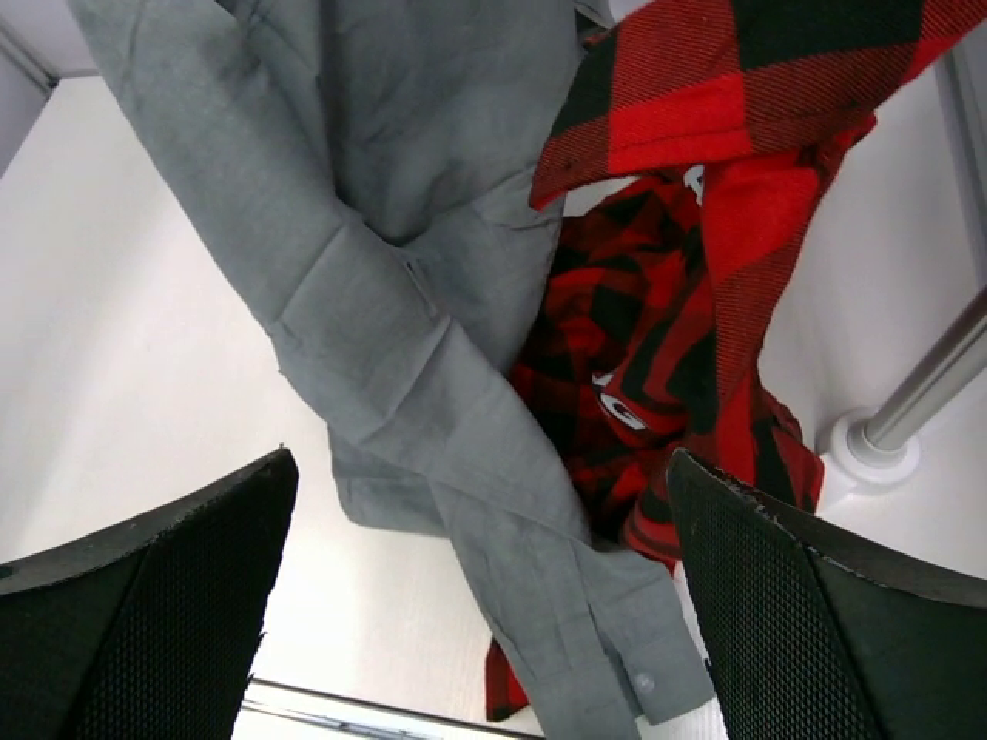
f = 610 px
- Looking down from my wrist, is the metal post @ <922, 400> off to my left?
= no
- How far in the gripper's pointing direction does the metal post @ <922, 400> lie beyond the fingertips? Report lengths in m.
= 0.122
